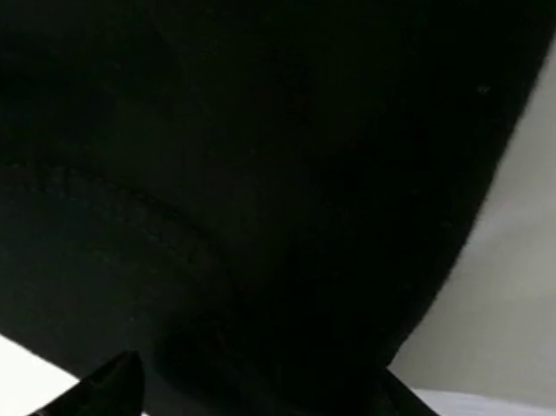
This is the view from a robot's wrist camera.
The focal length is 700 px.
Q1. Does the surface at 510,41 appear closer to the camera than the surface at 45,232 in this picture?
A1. yep

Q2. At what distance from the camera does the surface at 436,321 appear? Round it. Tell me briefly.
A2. Roughly 13 cm.

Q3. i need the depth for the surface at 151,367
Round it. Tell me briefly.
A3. The surface at 151,367 sits about 16 cm away.

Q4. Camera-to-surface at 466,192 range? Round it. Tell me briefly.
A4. The camera is 11 cm from the surface at 466,192.

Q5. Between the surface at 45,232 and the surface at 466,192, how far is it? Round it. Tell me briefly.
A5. Somewhere around 10 cm.

